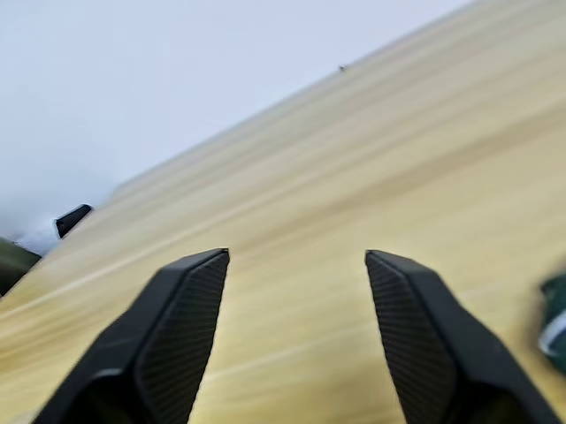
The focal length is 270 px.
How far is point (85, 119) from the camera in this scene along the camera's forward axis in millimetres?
644

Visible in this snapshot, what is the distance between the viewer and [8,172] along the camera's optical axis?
70.1 cm

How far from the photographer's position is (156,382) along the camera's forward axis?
5.6 centimetres

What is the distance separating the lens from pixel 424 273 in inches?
2.78

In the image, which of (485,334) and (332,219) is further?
(332,219)

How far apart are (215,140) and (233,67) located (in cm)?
16.9

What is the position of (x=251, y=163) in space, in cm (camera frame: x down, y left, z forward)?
(-11.5, 6.1, 46.7)

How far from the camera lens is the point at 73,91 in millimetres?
604

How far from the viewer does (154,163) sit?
2.349ft

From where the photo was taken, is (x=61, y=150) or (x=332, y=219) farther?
(x=61, y=150)

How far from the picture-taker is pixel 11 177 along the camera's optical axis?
2.327 feet

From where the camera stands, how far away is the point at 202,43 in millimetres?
560

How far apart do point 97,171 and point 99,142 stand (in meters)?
0.086

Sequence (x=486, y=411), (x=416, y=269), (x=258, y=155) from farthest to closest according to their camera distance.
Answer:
(x=258, y=155), (x=416, y=269), (x=486, y=411)

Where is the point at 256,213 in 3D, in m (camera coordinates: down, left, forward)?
(-0.019, 0.035, 0.317)

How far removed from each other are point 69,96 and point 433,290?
826mm

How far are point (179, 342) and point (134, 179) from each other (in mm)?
798

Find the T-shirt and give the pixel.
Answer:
(555, 319)
